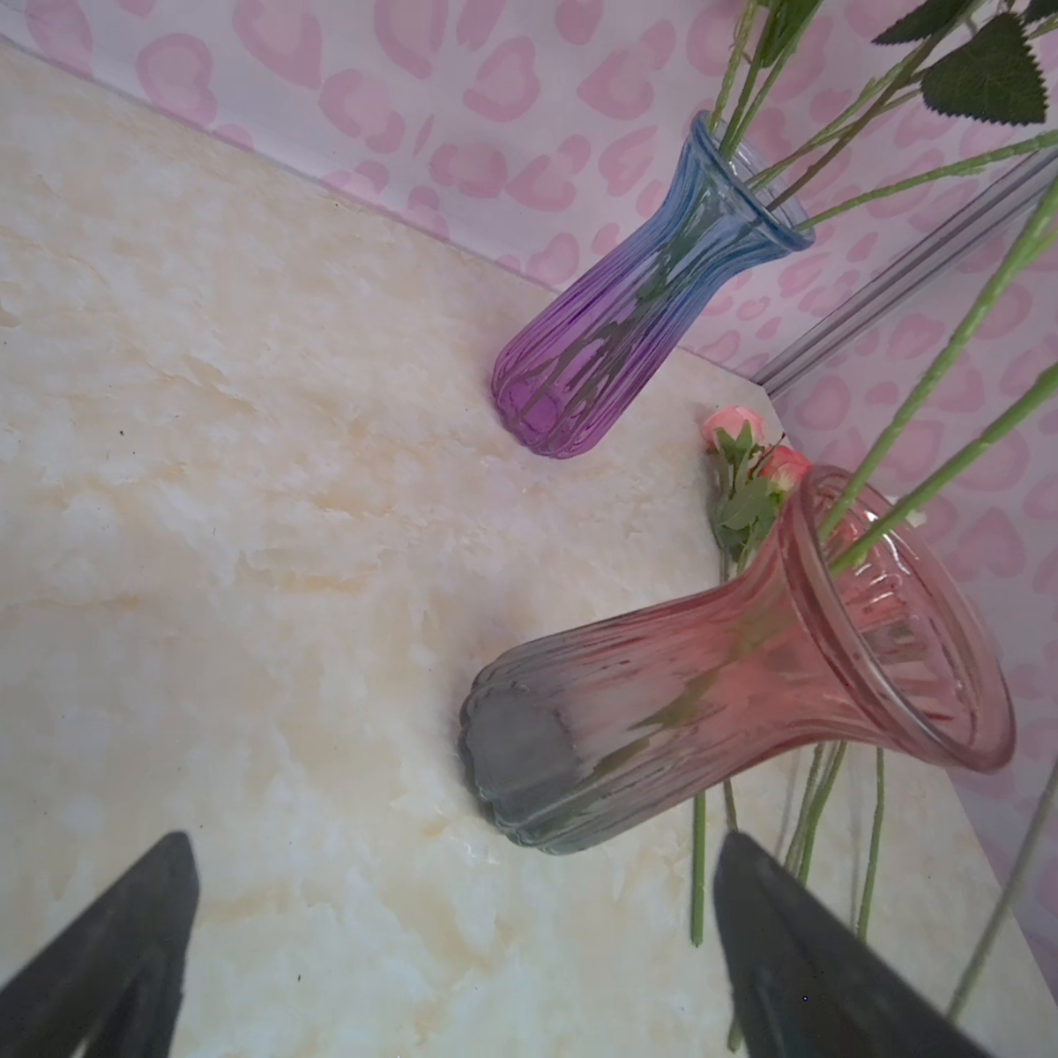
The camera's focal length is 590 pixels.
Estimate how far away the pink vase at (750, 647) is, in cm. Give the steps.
Actual span ≈ 22.5 cm
Opposite edges: (463, 703), (968, 606)
Span in the image = sqrt((968 - 463)^2 + (703 - 606)^2) = 514 px
Distance = focal length * actual span / span in the image = 590 * 22.5 / 514 = 25.8 cm
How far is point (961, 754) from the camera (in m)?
0.167
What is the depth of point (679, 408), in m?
0.660
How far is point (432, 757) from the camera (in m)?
0.318
